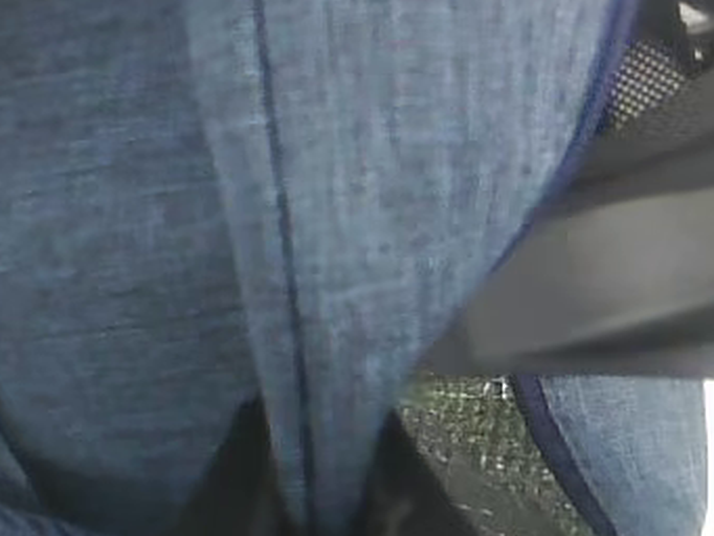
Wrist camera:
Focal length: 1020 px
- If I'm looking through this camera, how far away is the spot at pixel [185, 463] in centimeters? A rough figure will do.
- Looks like 13 cm.
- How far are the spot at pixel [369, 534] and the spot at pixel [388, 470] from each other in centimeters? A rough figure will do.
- That's roughly 1 cm.
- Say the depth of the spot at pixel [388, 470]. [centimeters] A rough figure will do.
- Its depth is about 10 cm.
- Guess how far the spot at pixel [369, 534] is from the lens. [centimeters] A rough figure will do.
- The depth is 9 cm.
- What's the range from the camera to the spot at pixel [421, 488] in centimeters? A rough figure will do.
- That's 10 cm.
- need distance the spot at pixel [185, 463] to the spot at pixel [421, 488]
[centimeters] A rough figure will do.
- Just about 4 cm.
